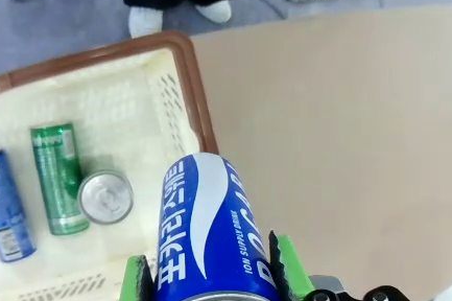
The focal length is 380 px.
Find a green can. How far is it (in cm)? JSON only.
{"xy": [57, 177], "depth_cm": 40.9}
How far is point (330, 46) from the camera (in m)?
0.51
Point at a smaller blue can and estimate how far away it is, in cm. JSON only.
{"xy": [1, 204], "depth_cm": 39.5}
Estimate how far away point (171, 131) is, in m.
0.41
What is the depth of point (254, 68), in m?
0.49
